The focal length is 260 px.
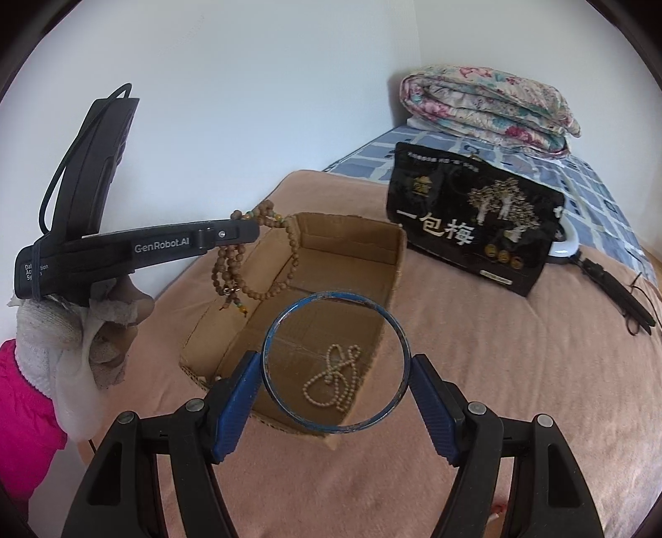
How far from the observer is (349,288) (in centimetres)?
32.4

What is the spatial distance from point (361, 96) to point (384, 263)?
0.670m

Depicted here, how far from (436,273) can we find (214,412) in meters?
0.322

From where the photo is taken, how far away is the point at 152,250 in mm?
101

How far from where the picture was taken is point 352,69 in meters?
0.618

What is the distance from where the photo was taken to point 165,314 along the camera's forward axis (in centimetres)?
33.8

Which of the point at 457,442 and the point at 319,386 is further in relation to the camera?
the point at 319,386

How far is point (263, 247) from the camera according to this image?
0.325 metres

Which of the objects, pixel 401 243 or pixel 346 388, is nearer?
pixel 346 388

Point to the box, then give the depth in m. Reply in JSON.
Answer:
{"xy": [352, 243], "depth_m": 0.356}

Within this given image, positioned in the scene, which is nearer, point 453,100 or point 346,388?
point 346,388

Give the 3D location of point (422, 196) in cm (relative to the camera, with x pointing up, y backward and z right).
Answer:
(9.9, -31.9, 12.1)

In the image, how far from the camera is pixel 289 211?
1.595 ft

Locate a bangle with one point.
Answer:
[336, 362]

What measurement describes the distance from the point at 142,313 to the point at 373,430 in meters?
0.216

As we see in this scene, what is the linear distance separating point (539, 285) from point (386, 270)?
0.239 meters

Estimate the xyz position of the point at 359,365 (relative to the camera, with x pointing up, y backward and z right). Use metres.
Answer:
(-0.096, -0.245, 0.029)

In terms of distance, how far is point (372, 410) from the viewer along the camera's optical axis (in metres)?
0.215

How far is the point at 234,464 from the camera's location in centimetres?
18.5
